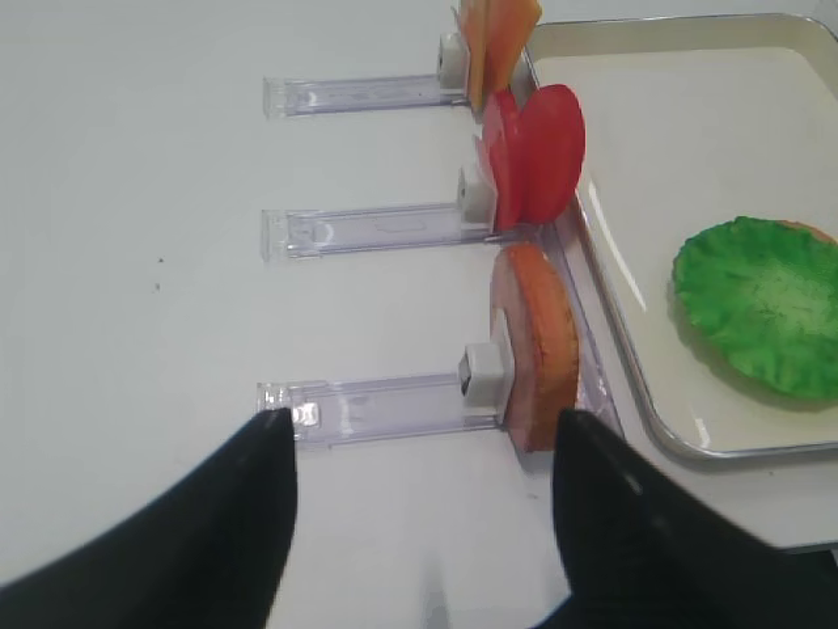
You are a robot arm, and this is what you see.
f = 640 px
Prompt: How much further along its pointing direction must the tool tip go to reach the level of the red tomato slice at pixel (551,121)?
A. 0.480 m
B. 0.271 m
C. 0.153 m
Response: B. 0.271 m

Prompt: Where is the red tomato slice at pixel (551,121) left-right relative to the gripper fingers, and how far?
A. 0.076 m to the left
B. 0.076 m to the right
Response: B. 0.076 m to the right

